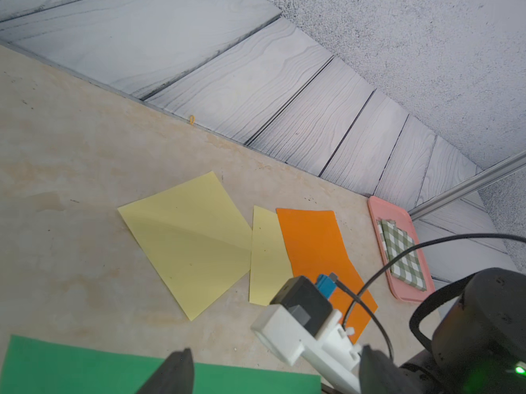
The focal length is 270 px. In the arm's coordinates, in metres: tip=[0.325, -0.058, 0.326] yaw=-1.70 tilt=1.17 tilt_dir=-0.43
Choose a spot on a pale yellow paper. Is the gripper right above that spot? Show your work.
Pale yellow paper: pixel (190, 229)
Spot straight below the gripper: (118, 390)
Error right in the picture ≈ 0.047 m
Error up in the picture ≈ 0.211 m
Picture right, in the arm's axes = (cos(yaw), sin(yaw)) = (cos(-1.70), sin(-1.70)) = (-0.129, -0.992)
Picture up, in the arm's axes = (-sin(yaw), cos(yaw)) = (0.992, -0.129)
Move = error right * picture right + error up * picture up = 0.047 * (-0.129, -0.992) + 0.211 * (0.992, -0.129) = (0.203, -0.074) m
New position = tip + move = (0.325, -0.058) + (0.203, -0.074) = (0.528, -0.132) m
Distance to move = sqrt(0.203^2 + (-0.074)^2) = 0.216 m
Lined up (within 0.02 m)? 0.216 >= 0.02, so no
